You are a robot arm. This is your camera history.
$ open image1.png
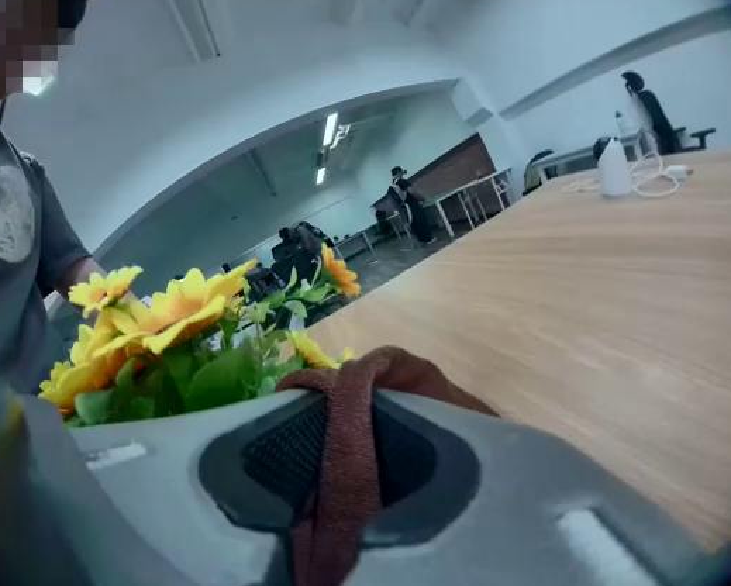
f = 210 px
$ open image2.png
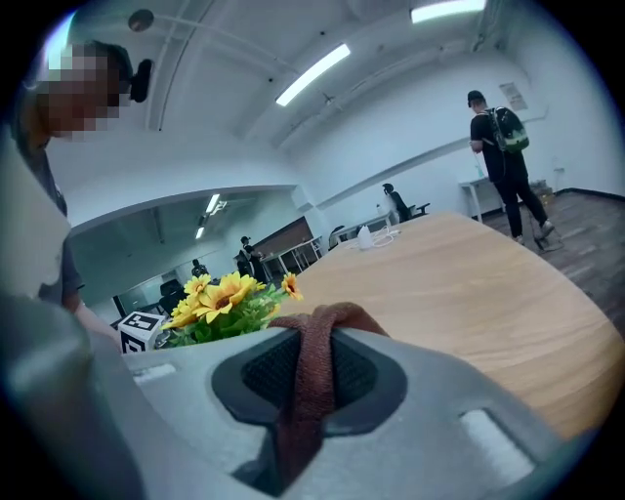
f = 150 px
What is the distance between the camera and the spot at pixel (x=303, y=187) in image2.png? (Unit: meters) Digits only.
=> 3.37
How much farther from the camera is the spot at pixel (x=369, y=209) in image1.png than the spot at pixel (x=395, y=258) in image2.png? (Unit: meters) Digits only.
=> 5.09
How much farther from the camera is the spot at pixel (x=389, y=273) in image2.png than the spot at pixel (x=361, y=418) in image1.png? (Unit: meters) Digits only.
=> 0.28
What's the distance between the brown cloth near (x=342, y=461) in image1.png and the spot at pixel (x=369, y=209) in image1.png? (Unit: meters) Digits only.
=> 5.93
